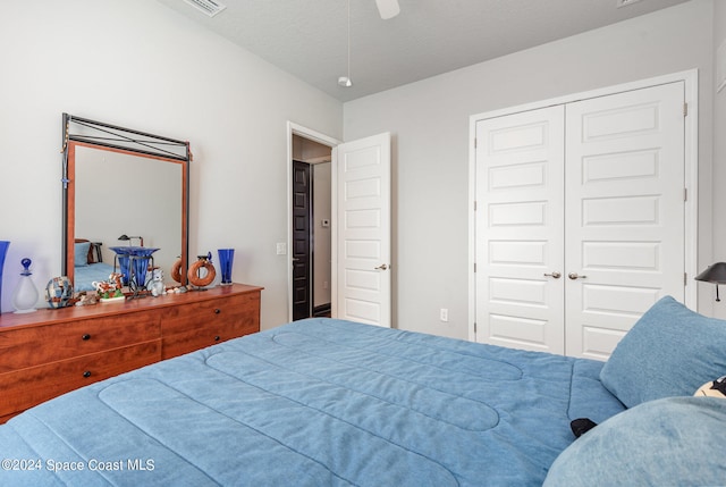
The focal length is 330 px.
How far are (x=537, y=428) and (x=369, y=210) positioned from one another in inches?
116

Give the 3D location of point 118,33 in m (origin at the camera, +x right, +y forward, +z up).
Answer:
(-1.62, 2.18, 1.39)

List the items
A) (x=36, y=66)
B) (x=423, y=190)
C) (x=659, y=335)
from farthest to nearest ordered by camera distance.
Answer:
1. (x=423, y=190)
2. (x=36, y=66)
3. (x=659, y=335)

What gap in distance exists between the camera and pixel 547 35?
277cm

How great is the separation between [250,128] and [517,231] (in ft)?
8.68

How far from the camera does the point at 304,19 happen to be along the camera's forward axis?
254 centimetres

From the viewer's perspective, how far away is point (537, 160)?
2918 millimetres

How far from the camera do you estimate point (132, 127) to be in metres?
2.26

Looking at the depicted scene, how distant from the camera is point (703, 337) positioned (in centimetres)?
89

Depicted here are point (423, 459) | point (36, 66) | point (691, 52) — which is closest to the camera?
point (423, 459)

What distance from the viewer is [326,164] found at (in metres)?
5.34

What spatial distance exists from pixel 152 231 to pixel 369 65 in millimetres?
2451

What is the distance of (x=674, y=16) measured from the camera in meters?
2.42

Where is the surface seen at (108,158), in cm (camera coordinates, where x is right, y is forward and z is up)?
(-167, 215, 56)

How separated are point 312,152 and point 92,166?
3376 mm

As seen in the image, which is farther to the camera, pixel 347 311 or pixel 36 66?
pixel 347 311

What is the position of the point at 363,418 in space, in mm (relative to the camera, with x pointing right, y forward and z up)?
(2, 934, -498)

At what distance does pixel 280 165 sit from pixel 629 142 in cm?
301

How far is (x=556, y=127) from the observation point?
112 inches

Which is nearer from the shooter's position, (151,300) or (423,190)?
(151,300)

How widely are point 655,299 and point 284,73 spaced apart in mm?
3810

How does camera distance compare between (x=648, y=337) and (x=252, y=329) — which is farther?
(x=252, y=329)

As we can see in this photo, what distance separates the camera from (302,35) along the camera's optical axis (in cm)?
274
